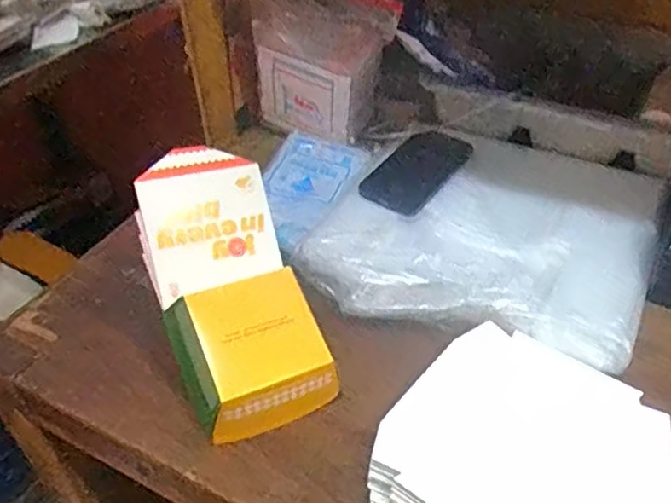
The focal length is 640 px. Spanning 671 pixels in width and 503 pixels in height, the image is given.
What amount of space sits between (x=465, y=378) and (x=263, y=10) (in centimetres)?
42.9

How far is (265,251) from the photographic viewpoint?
56.3cm

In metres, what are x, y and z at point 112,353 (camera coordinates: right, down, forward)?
(-0.207, 0.095, 0.596)

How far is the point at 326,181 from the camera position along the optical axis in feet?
2.354

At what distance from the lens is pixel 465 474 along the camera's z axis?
0.450 metres

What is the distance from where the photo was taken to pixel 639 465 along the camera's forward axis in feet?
1.487

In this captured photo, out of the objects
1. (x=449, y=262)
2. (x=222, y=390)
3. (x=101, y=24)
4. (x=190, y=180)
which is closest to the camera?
(x=222, y=390)

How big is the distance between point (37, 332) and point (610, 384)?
19.47 inches

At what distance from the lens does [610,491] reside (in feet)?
1.448

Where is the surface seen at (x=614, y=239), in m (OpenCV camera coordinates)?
(0.280, -0.012, 0.635)

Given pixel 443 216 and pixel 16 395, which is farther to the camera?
pixel 443 216

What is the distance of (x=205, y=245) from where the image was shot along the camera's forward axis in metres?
0.537

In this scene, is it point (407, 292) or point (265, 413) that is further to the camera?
point (407, 292)

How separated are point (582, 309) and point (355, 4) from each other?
377 mm

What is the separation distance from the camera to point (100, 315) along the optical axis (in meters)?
0.610

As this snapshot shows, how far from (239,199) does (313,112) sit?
225 mm

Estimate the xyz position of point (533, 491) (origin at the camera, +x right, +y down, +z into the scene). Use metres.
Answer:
(0.138, 0.167, 0.442)

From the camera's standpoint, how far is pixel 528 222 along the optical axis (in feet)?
2.177

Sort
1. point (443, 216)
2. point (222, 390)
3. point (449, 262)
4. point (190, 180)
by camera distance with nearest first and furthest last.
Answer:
point (222, 390), point (190, 180), point (449, 262), point (443, 216)

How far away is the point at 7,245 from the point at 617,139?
1.167 m

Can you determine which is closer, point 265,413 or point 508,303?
point 265,413

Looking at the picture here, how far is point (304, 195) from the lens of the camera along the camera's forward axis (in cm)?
70.1

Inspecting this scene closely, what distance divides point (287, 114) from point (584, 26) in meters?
0.342
